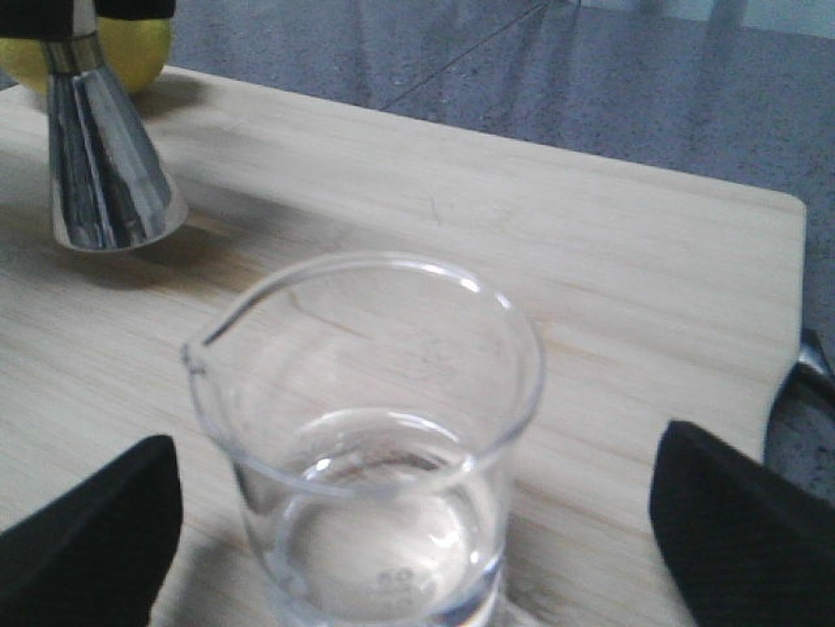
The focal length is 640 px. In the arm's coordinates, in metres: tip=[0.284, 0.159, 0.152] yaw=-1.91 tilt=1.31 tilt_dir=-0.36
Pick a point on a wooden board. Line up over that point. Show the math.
Wooden board: pixel (656, 277)
Going straight down, the gripper lands at: (421, 540)
Offset right in the image ≈ 0.077 m
Offset up in the image ≈ 0.094 m
Image right, in the arm's axes = (cos(yaw), sin(yaw)) = (cos(-1.91), sin(-1.91)) = (-0.333, -0.943)
Image up, in the arm's axes = (-sin(yaw), cos(yaw)) = (0.943, -0.333)
Move = offset right × image right + offset up × image up = 0.077 × (-0.333, -0.943) + 0.094 × (0.943, -0.333) = (0.063, -0.104) m
Goal = tip + move = (0.284, 0.159) + (0.063, -0.104) = (0.347, 0.055) m
Distance to move = √(0.063² + (-0.104)²) = 0.122 m
Lined up before moving (within 0.02 m)? 0.122 ≥ 0.02, so no
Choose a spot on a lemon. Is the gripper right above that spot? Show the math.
Lemon: pixel (135, 45)
Going straight down, the gripper lands at: (421, 540)
Offset right in the image ≈ -0.128 m
Offset up in the image ≈ 0.230 m
Image right, in the arm's axes = (cos(yaw), sin(yaw)) = (cos(-1.91), sin(-1.91)) = (-0.333, -0.943)
Image up, in the arm's axes = (-sin(yaw), cos(yaw)) = (0.943, -0.333)
Move = offset right × image right + offset up × image up = -0.128 × (-0.333, -0.943) + 0.230 × (0.943, -0.333) = (0.260, 0.044) m
Goal = tip + move = (0.284, 0.159) + (0.260, 0.044) = (0.544, 0.203) m
Distance to move = √(0.260² + 0.044²) = 0.264 m
Lined up (within 0.02 m)? 0.264 ≥ 0.02, so no
